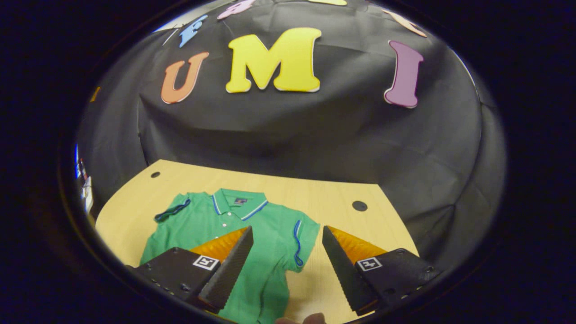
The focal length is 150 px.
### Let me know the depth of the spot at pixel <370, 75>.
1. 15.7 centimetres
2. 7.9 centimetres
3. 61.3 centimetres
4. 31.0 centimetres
4

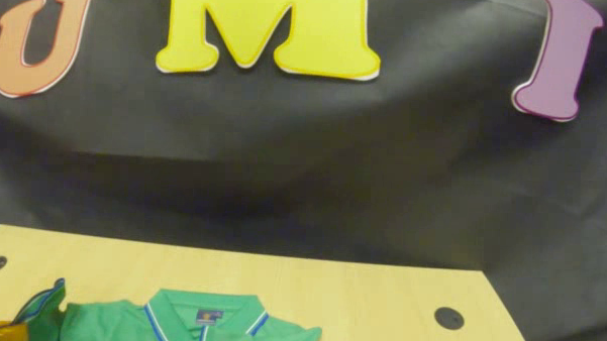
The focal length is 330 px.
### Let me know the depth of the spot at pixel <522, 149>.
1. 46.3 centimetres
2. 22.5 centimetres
1

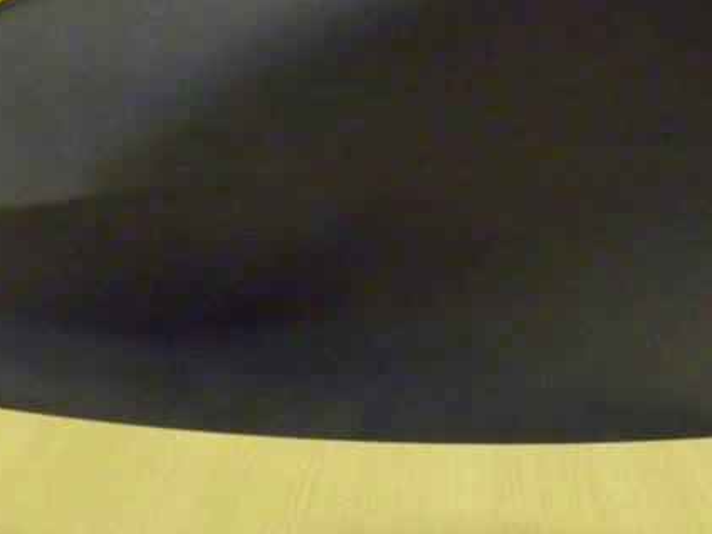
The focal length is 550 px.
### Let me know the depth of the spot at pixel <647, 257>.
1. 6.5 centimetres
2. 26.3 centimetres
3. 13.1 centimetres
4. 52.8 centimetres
2

